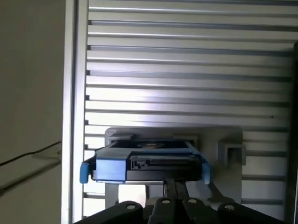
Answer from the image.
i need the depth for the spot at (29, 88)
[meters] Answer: 1.209
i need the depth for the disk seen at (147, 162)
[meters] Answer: 0.189
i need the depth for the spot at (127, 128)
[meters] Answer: 0.344
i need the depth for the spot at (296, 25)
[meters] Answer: 0.329
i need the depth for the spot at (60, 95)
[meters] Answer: 1.197
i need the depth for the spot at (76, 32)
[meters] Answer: 0.358
